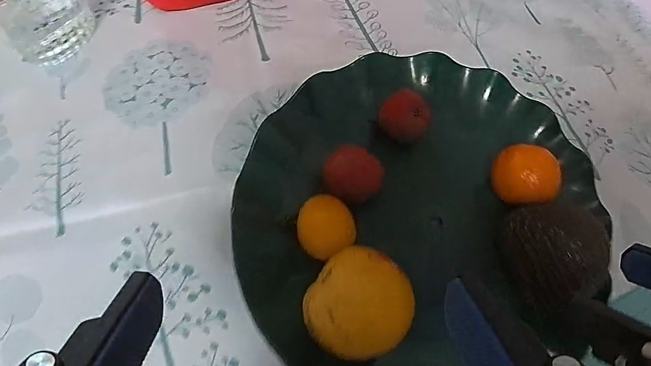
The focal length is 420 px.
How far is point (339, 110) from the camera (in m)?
0.27
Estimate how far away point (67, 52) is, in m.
0.32
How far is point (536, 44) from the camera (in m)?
0.33
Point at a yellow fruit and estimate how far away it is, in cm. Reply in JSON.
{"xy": [360, 304], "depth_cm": 17.9}
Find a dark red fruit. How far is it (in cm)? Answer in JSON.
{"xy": [405, 113], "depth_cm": 25.4}
